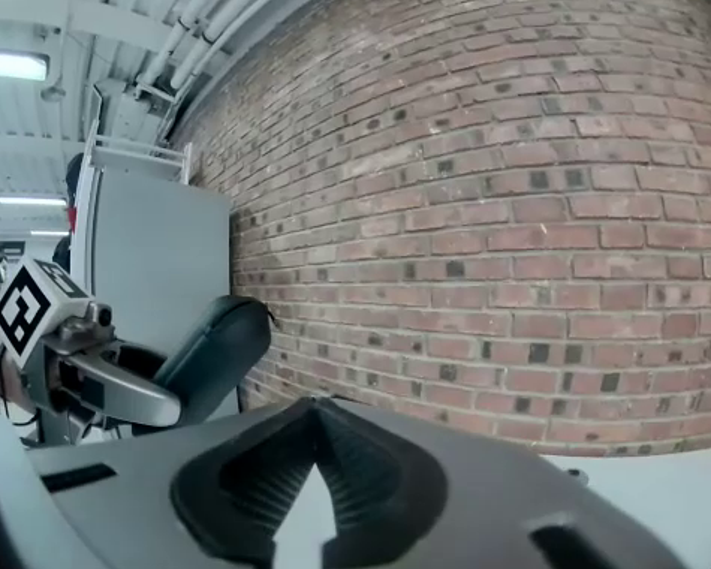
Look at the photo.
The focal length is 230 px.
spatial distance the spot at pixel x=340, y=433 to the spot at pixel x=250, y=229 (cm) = 92
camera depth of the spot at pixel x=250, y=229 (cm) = 85
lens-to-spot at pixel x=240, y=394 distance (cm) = 93
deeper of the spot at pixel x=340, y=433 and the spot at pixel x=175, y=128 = spot at pixel x=175, y=128
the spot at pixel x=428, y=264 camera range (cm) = 53
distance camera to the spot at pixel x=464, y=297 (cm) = 49
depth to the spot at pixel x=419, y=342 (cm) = 54
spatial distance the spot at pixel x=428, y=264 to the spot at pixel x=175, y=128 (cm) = 248
